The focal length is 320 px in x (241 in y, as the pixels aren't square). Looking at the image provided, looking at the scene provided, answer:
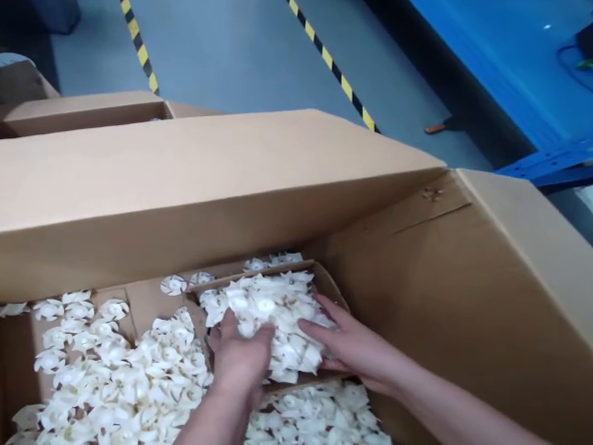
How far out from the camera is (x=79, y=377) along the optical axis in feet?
1.234

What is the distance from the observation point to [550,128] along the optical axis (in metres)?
1.009

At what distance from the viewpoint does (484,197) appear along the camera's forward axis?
0.292 meters

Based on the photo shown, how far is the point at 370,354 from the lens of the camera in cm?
31.0

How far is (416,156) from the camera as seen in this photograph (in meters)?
0.304

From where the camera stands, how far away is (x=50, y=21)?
3.428 feet

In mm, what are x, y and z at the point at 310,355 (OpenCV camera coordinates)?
(14, 206, 377)

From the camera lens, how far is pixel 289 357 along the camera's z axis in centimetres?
36.6

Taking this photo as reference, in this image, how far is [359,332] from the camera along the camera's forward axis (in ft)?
1.102

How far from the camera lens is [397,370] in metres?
0.294

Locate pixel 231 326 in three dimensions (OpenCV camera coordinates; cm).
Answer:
(-7.4, 16.0, 35.4)

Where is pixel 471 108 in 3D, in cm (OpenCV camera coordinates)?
(70.5, -63.6, 160.9)
